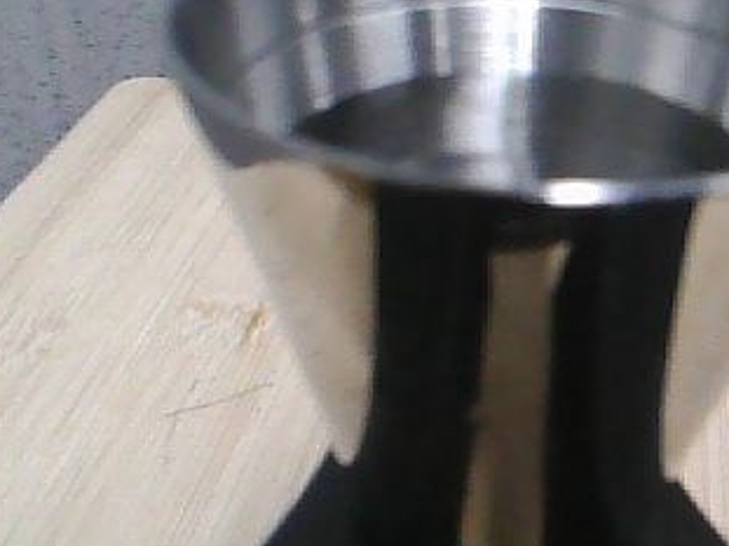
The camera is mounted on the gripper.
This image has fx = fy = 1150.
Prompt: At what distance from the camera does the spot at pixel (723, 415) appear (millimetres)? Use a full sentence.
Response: The range from the camera to the spot at pixel (723, 415) is 215 mm.

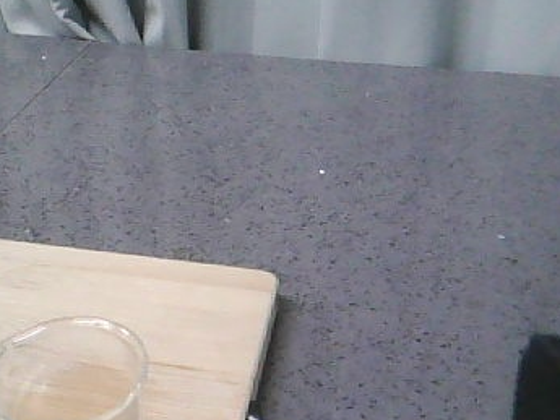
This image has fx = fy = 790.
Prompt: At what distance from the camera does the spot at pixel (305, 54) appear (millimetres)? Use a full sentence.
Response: The range from the camera to the spot at pixel (305, 54) is 676 mm.

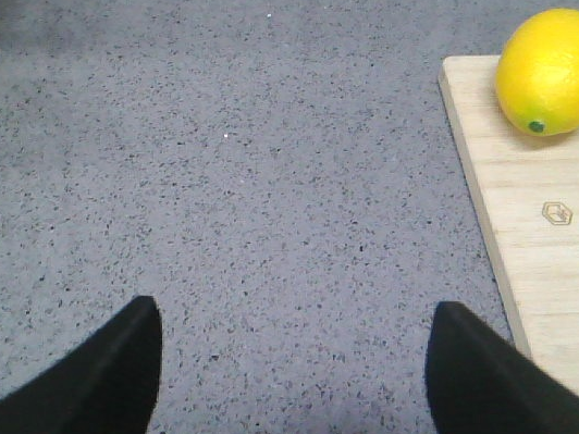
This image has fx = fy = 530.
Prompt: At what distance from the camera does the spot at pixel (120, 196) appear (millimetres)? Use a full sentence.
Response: The range from the camera to the spot at pixel (120, 196) is 338 mm.

